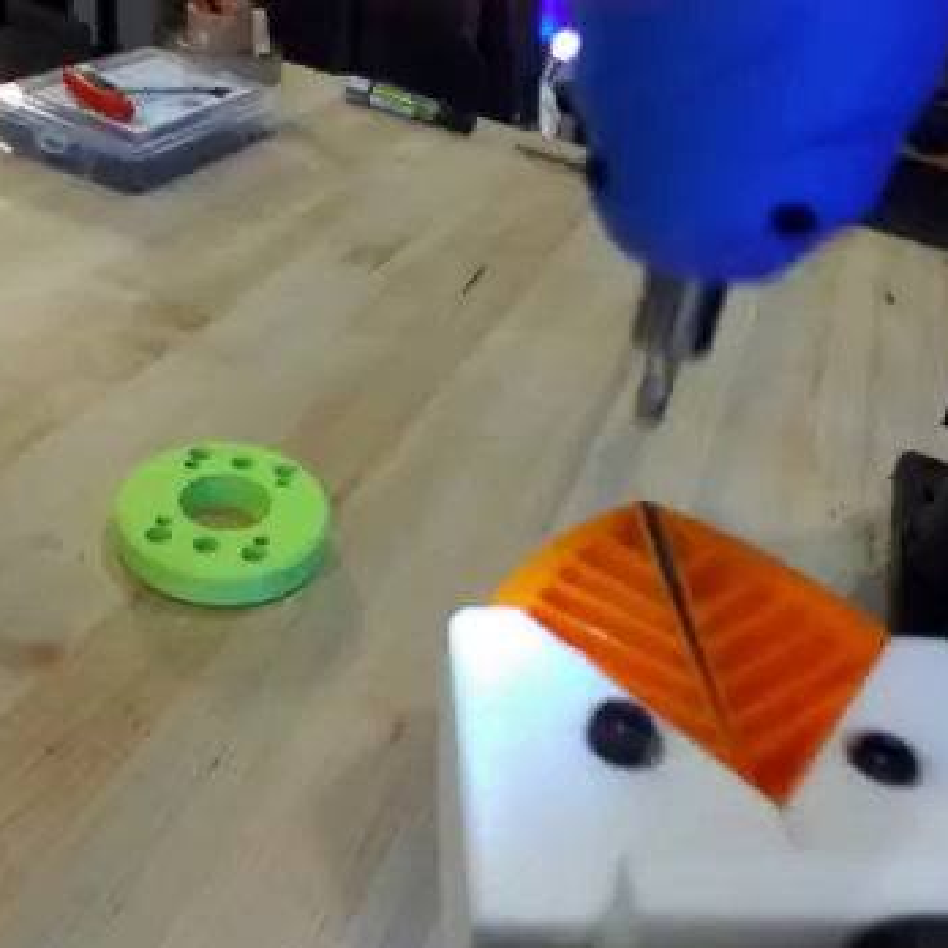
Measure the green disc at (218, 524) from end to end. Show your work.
Physical span ≈ 8.6 cm
Endpoints: (113, 524), (328, 524)
Span in pixels = 328 − 113 = 215 px
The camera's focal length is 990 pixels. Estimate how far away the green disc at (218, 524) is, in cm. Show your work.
Depth = focal length × physical span ÷ span in pixels = 990 × 8.6 ÷ 215 = 39.6 cm
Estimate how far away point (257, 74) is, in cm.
88.0
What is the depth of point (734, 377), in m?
0.612
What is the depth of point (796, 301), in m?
0.717
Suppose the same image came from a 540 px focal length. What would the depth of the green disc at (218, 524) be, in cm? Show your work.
Depth = focal length × physical span ÷ span in pixels = 540 × 8.6 ÷ 215 = 21.6 cm
